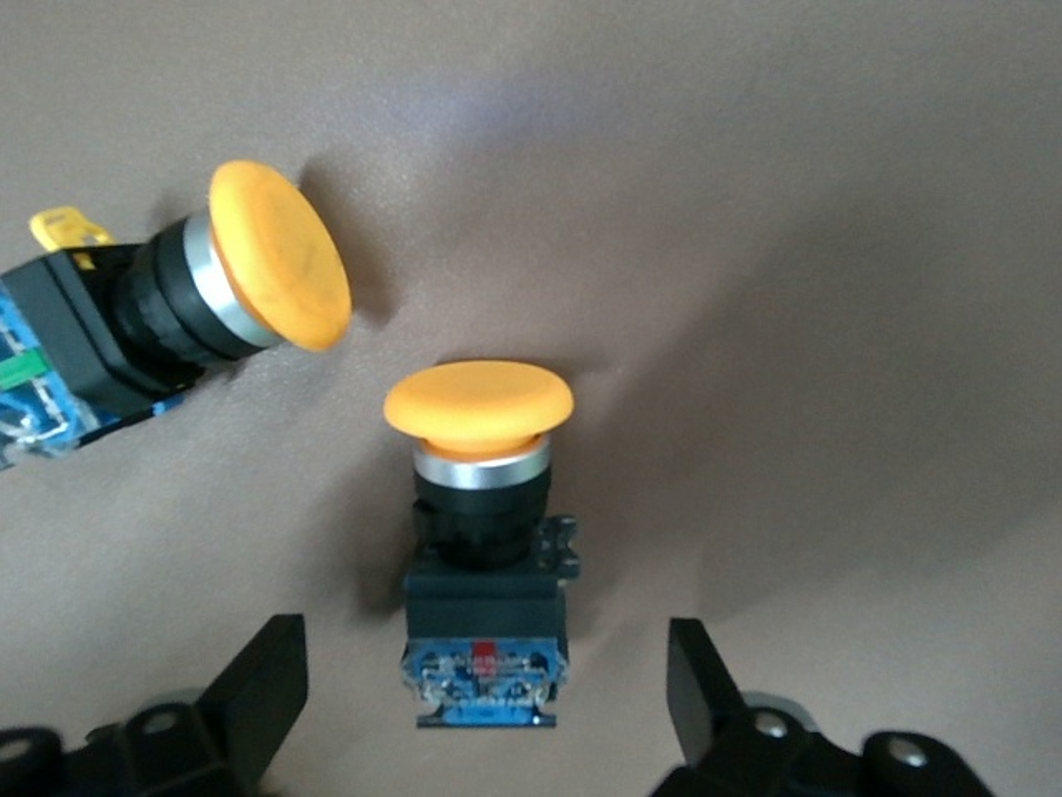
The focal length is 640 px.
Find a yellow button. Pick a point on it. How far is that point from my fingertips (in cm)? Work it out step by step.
Where the fingertips would meet: pixel (492, 635), depth ≈ 16.4 cm
Yellow button: pixel (277, 253), depth ≈ 11.6 cm
Forward = object depth - fingertip depth = 11.6 - 16.4 = -4.8 cm
Right of the fingertips ≈ -3.6 cm
Down from the fingertips ≈ -8.7 cm
Total distance = √(forward² + right² + down²) = √((-4.8)² + (-3.6)² + (-8.7)²) = 10.6 cm
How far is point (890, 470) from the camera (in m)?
0.16
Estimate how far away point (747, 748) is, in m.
0.10
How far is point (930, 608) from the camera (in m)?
0.17
